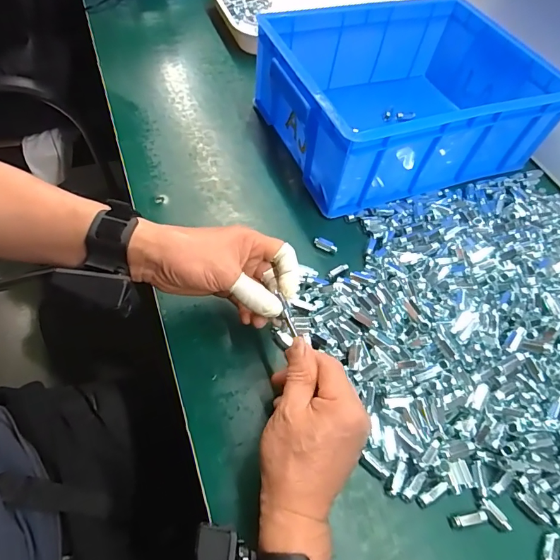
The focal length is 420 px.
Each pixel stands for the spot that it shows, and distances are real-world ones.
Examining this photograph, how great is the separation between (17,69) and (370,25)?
0.73 metres

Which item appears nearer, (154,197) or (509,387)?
(509,387)

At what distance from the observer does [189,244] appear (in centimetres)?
35.3

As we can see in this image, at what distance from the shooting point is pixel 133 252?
349mm

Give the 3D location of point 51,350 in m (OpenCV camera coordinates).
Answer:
(-0.678, 0.206, 1.233)

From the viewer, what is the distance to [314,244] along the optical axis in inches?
19.40

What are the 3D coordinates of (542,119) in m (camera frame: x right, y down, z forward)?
(0.327, -0.202, 0.528)

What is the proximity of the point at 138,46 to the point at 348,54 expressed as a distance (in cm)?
35.8

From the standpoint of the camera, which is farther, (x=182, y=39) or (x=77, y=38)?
(x=77, y=38)

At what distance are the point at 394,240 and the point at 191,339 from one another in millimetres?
259

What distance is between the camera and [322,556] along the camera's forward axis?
0.943ft

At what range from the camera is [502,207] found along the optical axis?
54.7 cm

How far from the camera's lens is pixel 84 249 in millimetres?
357

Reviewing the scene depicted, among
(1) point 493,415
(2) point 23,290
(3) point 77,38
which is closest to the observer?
(1) point 493,415

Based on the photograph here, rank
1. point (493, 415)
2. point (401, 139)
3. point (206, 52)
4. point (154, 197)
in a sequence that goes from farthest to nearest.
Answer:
point (206, 52)
point (154, 197)
point (401, 139)
point (493, 415)

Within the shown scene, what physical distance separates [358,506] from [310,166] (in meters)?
0.37

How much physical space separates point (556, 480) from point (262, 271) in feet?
1.02

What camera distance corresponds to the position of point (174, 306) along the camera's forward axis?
430mm

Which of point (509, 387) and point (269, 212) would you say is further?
point (269, 212)

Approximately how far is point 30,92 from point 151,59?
0.31 metres

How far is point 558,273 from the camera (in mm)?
445

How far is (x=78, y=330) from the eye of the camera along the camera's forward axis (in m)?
1.26

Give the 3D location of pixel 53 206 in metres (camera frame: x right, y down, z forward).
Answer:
(-0.191, -0.062, 0.345)
